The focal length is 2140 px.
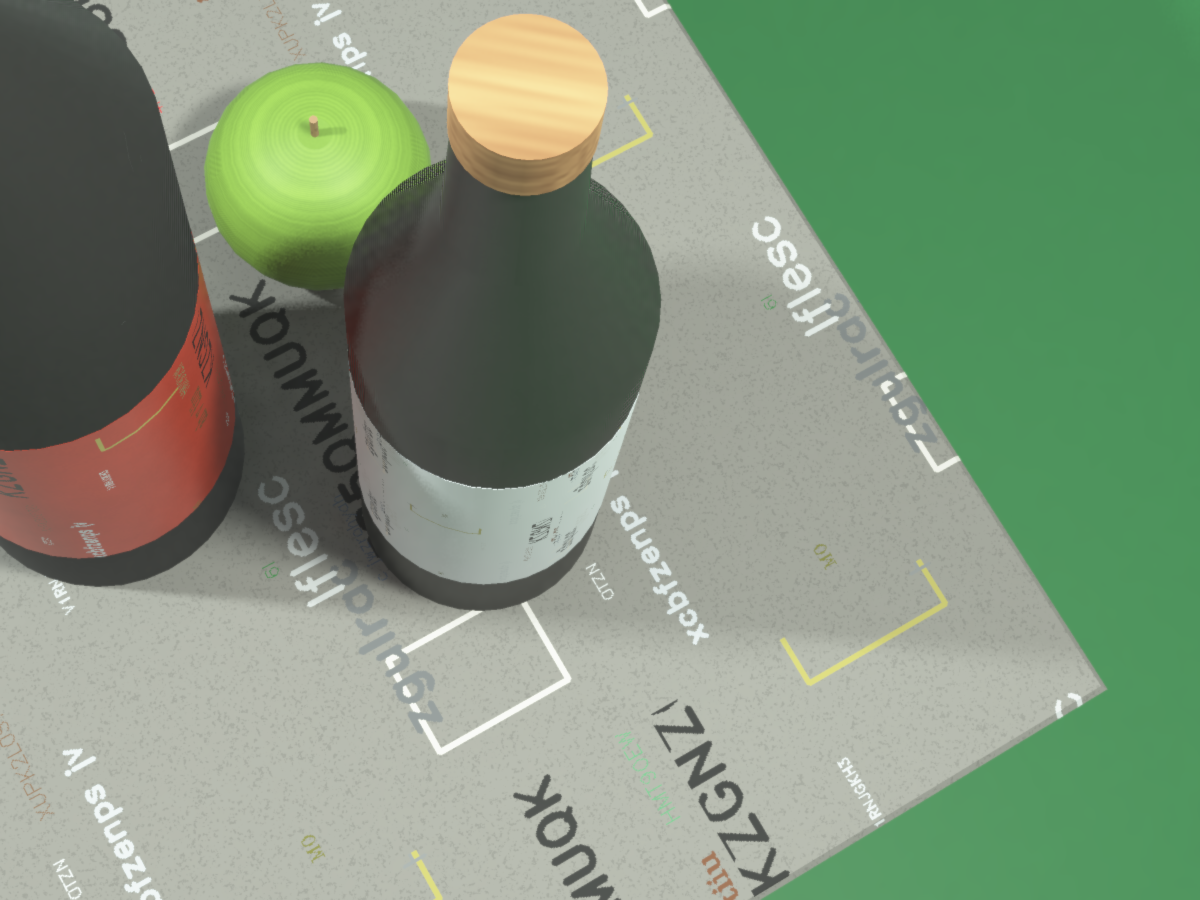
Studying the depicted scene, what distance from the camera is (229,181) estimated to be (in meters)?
0.655

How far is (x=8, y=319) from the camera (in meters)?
0.447

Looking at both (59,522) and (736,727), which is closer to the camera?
(59,522)

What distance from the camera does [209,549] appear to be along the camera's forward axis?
67.8cm

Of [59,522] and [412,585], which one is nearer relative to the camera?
[59,522]

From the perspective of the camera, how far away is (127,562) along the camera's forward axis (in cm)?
64.8

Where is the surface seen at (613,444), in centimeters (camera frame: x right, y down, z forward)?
(0.3, -0.1, 55.4)

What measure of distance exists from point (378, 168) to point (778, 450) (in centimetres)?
16.0

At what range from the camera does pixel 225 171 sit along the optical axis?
0.656m

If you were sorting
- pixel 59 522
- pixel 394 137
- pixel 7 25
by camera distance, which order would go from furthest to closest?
pixel 394 137 > pixel 59 522 > pixel 7 25

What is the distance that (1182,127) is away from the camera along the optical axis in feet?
5.067

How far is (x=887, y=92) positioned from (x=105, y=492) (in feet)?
3.446

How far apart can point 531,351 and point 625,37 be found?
0.290m

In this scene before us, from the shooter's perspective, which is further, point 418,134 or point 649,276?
point 418,134

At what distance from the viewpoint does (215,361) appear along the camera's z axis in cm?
58.8

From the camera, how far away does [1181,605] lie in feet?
4.741

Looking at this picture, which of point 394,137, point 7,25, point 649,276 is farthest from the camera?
point 394,137

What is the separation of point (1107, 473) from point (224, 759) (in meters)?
0.933

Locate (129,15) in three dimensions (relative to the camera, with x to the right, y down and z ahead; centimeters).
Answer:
(-15.9, -14.7, 72.7)

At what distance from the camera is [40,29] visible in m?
0.435

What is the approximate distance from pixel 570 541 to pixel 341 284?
0.116 meters

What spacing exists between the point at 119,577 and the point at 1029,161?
1.006m

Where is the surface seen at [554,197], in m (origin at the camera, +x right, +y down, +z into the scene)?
(-0.009, -0.050, 0.421)
